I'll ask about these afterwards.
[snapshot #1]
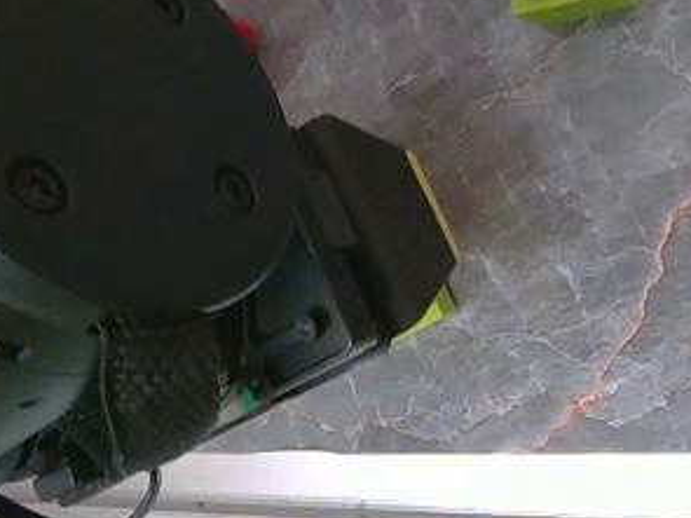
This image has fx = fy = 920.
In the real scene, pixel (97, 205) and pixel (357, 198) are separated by 133 mm, point to point.
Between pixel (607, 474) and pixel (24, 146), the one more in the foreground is pixel (24, 146).
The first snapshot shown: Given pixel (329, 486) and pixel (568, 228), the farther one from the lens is pixel (329, 486).
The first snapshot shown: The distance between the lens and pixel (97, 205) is 98 mm.
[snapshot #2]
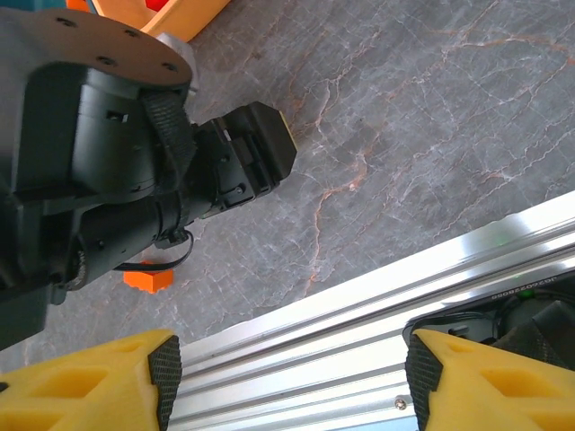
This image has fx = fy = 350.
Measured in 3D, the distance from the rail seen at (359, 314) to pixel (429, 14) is 255 mm.
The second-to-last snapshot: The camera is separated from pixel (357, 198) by 228 mm.
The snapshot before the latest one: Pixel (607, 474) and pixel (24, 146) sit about 219 mm from each other.
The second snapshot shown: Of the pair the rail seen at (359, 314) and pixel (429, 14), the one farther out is the rail seen at (359, 314).
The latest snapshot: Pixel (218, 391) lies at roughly 414 mm from the camera.
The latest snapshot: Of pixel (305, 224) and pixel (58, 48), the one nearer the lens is pixel (58, 48).
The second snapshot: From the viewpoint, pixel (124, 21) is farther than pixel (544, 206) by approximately 113 mm.
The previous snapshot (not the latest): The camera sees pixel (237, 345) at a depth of 210 mm.
